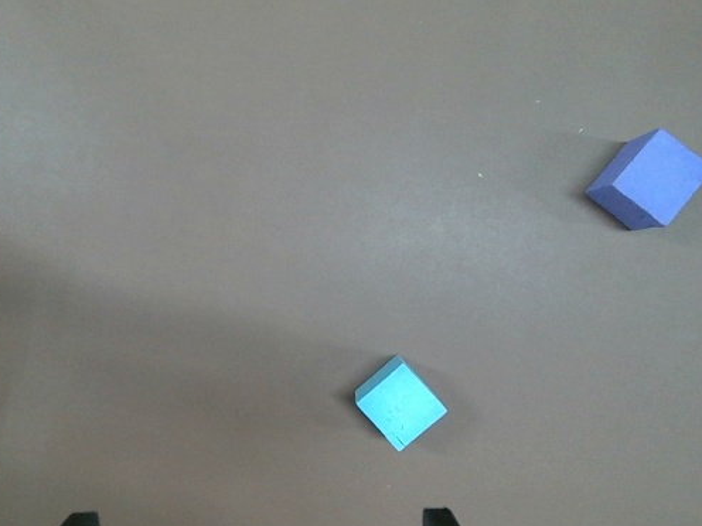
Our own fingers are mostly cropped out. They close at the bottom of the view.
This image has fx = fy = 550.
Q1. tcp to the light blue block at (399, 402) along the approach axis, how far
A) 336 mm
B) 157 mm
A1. A) 336 mm

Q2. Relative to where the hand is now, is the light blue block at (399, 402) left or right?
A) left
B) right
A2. B) right

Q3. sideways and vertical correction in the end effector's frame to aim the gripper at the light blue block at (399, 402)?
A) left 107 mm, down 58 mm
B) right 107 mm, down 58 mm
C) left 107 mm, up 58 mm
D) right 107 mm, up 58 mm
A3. B) right 107 mm, down 58 mm

